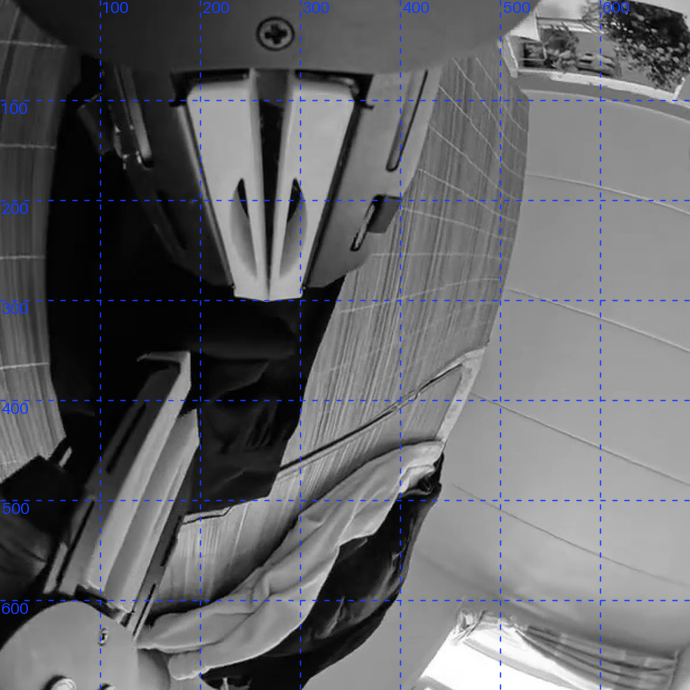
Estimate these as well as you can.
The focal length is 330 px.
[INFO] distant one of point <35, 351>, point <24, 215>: Point <35, 351>.
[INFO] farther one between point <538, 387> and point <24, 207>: Point <538, 387>.
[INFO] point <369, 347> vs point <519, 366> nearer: Point <369, 347>.
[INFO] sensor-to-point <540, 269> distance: 1706 mm.
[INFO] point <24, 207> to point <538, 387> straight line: 2218 mm.
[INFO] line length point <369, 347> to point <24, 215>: 488 mm.
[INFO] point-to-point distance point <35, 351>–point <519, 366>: 2145 mm.
